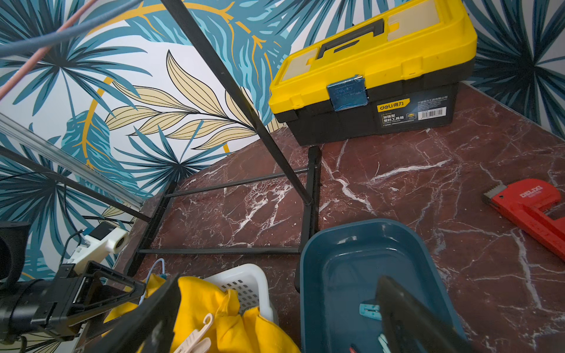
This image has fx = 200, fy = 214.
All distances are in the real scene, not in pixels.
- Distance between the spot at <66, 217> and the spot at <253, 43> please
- 83.2 centimeters
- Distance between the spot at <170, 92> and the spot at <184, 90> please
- 4.4 centimeters
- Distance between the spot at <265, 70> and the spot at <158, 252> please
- 59.3 centimeters
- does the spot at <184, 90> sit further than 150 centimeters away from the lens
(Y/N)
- N
